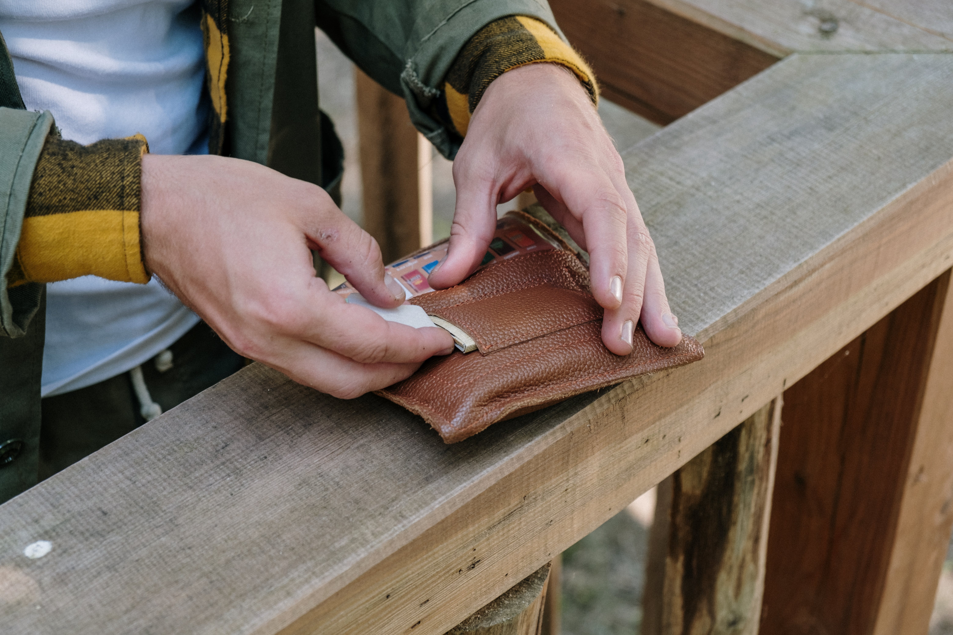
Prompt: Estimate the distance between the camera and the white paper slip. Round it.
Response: Roughly 65 cm from the viewpoint.

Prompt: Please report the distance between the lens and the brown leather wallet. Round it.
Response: Somewhere near 63 cm.

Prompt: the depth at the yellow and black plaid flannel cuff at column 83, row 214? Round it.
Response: 60 cm or so.

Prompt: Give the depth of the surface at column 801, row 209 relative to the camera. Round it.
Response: Close to 76 cm.

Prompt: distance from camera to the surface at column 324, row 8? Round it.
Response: That's 89 cm.

